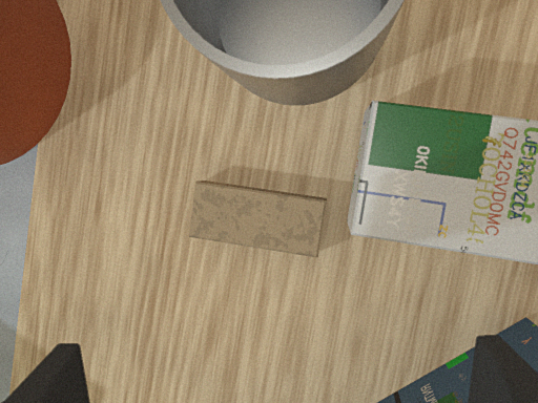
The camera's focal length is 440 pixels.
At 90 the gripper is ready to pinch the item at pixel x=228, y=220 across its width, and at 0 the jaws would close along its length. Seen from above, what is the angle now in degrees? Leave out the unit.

9

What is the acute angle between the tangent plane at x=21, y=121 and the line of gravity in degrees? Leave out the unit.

0

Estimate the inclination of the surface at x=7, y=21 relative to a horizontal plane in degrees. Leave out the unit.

90

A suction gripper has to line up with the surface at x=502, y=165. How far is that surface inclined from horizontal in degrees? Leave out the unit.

0

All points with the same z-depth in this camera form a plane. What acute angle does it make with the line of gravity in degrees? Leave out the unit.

81

